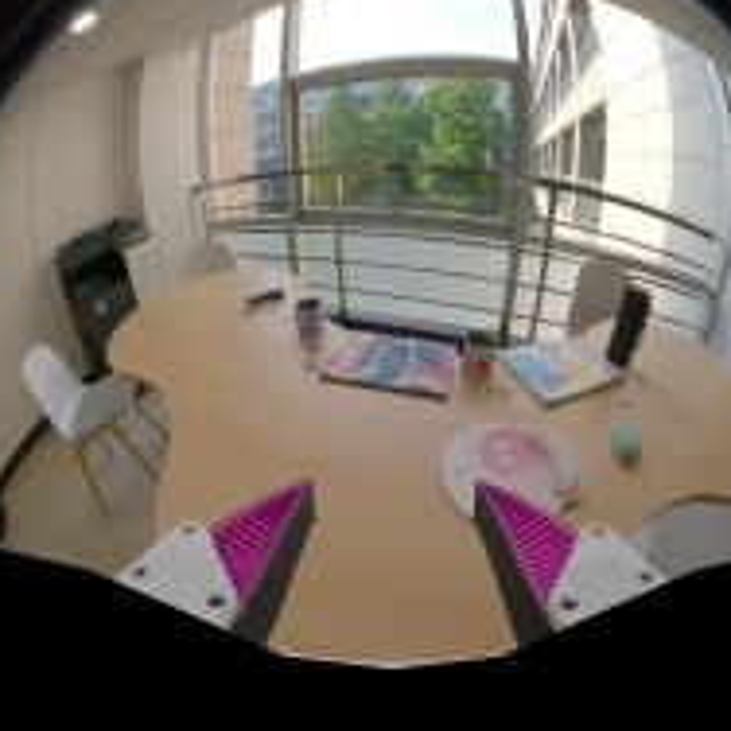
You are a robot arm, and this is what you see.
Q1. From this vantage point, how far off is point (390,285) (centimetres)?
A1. 222 centimetres

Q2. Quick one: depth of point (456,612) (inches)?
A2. 13 inches

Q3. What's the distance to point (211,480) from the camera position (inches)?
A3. 21 inches

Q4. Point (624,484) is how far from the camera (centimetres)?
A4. 44 centimetres

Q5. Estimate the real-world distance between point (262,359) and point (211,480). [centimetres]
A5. 37 centimetres

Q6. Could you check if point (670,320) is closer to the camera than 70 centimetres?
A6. no

